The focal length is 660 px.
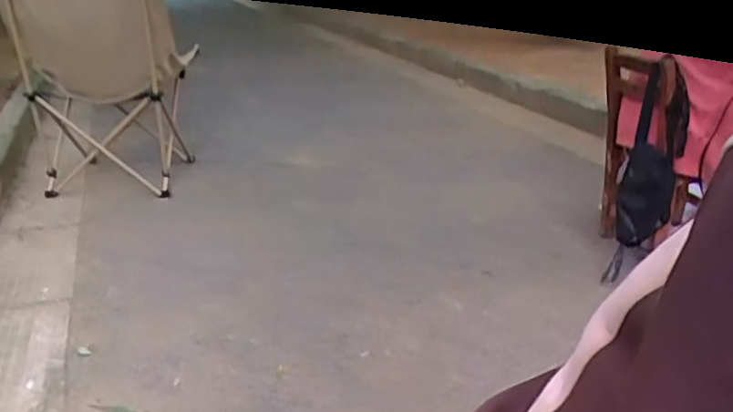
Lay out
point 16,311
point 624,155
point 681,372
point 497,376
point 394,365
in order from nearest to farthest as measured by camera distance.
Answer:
point 681,372 → point 497,376 → point 394,365 → point 624,155 → point 16,311

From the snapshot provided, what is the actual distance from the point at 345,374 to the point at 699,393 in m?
1.529

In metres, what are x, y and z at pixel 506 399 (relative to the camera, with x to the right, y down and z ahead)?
(0.067, 0.093, 0.319)

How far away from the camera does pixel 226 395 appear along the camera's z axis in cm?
156.1

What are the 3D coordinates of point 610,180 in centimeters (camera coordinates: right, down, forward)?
(69.5, -7.1, 189.0)

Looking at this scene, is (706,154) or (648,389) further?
(706,154)

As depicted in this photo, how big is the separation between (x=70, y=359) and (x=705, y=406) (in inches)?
69.47

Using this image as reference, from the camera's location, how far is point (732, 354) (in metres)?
0.184

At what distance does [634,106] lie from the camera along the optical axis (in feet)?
5.797

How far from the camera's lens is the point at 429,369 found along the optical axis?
5.295 ft

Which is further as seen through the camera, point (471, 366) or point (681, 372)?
point (471, 366)

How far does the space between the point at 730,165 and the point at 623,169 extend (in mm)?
1723

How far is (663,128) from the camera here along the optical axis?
1.606m

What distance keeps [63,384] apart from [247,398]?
0.437 m

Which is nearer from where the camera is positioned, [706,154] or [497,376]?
[497,376]

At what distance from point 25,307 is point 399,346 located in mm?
1198

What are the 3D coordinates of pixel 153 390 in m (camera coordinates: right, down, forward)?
(-0.510, 0.442, 1.590)

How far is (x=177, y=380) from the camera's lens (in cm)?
163.9

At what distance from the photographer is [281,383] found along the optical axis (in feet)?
5.338

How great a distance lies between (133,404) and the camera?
4.971ft

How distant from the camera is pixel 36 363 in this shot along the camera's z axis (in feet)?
5.447

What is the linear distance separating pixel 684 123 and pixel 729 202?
1.557 meters

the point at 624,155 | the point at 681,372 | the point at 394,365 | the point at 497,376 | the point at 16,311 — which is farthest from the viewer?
the point at 16,311
